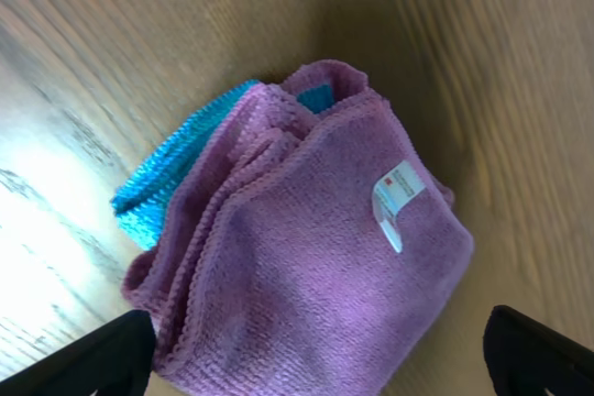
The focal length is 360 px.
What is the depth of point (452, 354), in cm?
32.6
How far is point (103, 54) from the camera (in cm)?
18.1
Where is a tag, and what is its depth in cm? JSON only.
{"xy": [399, 186], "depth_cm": 15.8}
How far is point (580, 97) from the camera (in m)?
0.306
